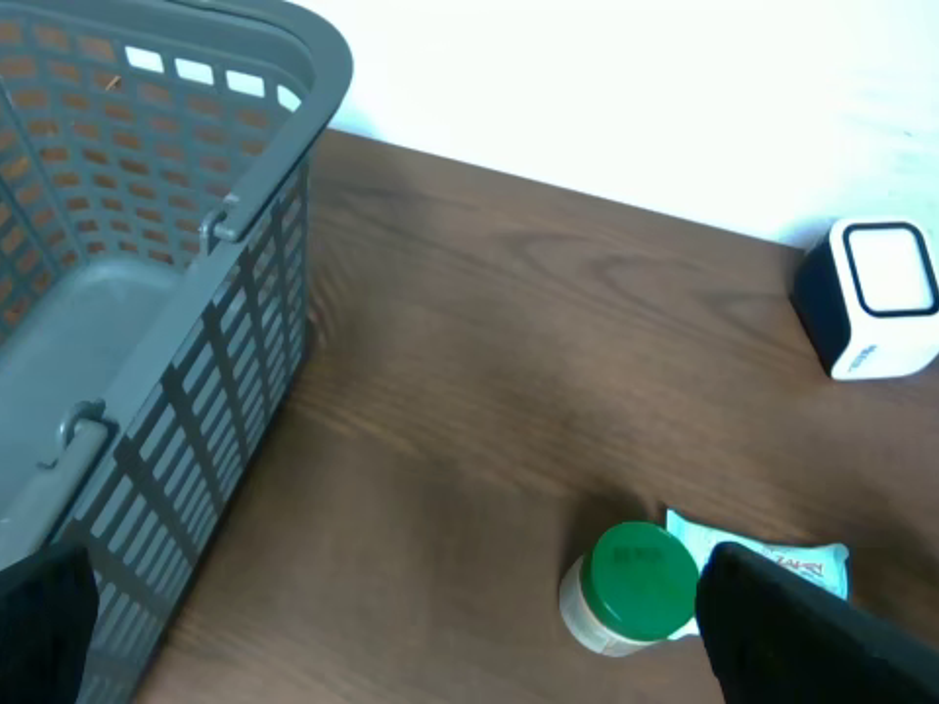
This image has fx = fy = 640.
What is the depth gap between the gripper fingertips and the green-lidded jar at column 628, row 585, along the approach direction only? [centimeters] 20.4 centimeters more.
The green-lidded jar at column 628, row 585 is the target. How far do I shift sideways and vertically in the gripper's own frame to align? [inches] Move the gripper 5.5 inches right and 8.5 inches down.
